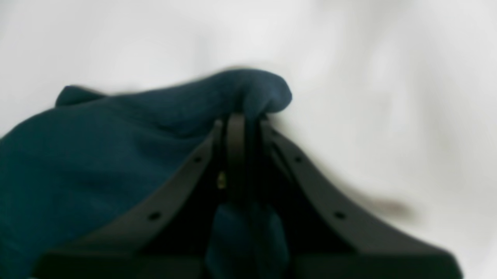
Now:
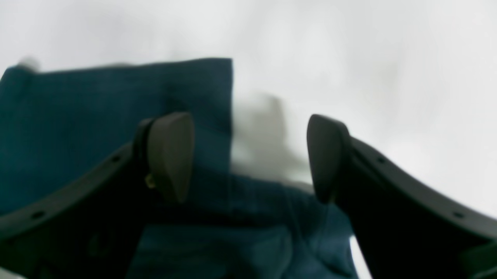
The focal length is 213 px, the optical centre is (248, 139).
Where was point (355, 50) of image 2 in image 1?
out of view
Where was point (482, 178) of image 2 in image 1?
out of view
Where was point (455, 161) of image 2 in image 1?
out of view
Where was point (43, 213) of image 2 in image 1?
on the gripper
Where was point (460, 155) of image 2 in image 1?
out of view
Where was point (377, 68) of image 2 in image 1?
out of view
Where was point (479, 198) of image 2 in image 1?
out of view
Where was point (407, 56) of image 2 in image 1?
out of view
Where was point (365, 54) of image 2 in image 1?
out of view
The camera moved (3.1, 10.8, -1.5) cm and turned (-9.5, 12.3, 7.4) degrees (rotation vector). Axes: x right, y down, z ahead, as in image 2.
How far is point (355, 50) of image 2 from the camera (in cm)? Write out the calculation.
In image 1: out of view, so can't triangulate
Depth: about 14.9 cm
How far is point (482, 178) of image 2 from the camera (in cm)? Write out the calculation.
In image 1: out of view, so can't triangulate
Depth: about 15.5 cm
